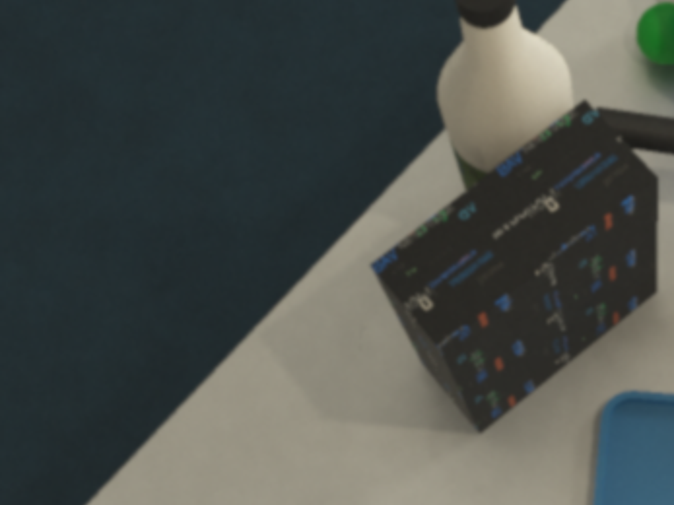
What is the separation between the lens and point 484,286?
0.799m

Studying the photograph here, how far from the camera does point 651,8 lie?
1012 mm

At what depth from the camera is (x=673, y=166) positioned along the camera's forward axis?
3.312 ft

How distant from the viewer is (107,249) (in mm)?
1877

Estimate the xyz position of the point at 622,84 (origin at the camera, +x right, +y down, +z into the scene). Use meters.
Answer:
(0.199, -0.118, 1.038)

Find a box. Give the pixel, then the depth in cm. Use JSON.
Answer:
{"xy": [527, 265], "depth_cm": 79.8}

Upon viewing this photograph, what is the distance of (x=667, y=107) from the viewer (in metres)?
1.025

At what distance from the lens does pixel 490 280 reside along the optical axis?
2.623 feet

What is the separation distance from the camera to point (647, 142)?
2.866 feet

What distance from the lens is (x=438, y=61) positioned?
187.9 centimetres

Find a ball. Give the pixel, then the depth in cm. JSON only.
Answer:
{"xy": [667, 33], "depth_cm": 99.9}
